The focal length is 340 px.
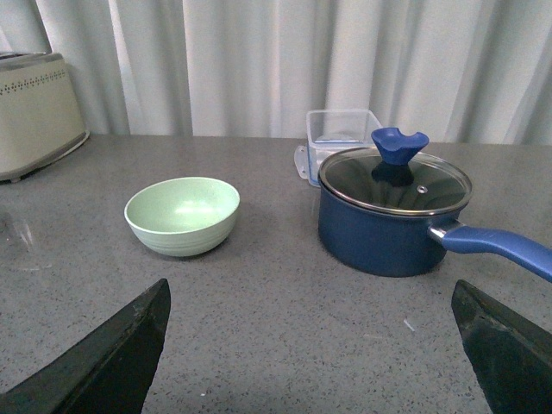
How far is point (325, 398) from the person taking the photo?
0.861 feet

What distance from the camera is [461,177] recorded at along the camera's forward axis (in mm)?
380

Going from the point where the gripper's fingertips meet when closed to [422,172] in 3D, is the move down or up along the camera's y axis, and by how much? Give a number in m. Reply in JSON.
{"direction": "up", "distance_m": 0.067}

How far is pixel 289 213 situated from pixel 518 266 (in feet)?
0.945

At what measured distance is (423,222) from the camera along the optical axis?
0.332m

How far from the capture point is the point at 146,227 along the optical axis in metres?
0.416

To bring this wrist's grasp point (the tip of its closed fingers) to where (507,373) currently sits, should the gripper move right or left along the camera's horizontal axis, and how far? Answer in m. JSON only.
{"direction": "right", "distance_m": 0.046}

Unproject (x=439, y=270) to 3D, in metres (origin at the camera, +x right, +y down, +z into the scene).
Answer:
(0.185, 0.068, 0.389)

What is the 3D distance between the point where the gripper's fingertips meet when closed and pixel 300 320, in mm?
242

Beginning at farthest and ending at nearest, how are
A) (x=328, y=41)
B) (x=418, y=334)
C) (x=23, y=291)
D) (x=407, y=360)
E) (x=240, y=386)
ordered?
(x=328, y=41) > (x=23, y=291) > (x=418, y=334) > (x=407, y=360) > (x=240, y=386)

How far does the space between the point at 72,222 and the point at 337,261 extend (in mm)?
366

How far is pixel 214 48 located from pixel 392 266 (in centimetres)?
55.9

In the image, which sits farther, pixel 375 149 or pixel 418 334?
pixel 375 149

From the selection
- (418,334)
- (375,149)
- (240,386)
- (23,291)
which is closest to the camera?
(240,386)

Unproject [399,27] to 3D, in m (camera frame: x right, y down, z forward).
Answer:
(0.241, -0.359, 0.665)

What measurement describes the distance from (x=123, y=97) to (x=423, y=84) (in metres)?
0.650

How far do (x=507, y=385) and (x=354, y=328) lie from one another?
0.251m

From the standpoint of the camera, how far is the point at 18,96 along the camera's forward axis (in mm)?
566

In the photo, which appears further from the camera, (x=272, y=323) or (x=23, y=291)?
(x=23, y=291)

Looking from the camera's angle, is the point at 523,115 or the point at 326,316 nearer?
the point at 326,316

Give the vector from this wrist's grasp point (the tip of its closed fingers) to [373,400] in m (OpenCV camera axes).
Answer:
(0.066, 0.123, 0.160)

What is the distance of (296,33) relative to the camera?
0.656 meters

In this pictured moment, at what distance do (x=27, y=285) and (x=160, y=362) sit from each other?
0.195 meters

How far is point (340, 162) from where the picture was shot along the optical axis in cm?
42.3

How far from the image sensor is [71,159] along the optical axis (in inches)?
26.19

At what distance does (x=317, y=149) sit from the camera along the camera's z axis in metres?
0.531

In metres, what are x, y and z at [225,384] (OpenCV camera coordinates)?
(-0.041, 0.138, 0.272)
